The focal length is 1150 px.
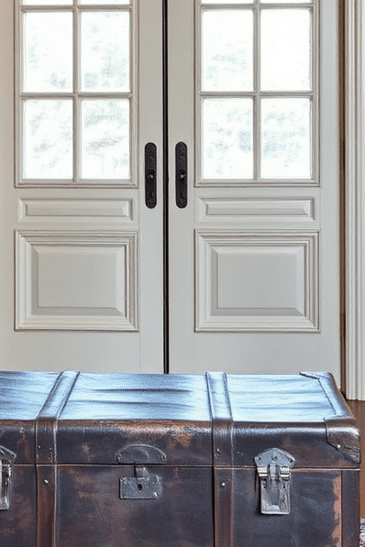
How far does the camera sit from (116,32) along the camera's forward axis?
5144 millimetres

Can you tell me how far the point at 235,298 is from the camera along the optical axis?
17.3 ft

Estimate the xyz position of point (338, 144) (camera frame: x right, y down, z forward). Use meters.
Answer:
(0.71, -0.59, 5.19)

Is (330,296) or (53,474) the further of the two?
(330,296)

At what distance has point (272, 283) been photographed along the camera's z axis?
208 inches

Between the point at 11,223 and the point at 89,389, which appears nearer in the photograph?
the point at 89,389

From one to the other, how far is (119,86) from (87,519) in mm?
3005

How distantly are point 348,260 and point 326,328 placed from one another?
1.09 feet

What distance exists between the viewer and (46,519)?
8.15 ft

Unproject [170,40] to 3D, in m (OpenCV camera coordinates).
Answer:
(-0.05, -1.05, 5.12)

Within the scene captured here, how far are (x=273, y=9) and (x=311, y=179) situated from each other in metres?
0.79

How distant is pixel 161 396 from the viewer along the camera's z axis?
8.98ft

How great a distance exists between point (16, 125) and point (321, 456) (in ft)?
10.2

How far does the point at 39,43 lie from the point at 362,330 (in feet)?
6.41

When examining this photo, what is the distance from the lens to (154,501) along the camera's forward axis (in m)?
2.49

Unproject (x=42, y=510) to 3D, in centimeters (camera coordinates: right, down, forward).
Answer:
(-30, 50, 249)

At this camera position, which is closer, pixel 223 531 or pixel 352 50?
pixel 223 531

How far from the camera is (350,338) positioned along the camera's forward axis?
5223 millimetres

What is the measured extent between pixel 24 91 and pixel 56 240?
2.31 feet

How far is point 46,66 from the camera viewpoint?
518cm

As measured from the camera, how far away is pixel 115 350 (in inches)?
209
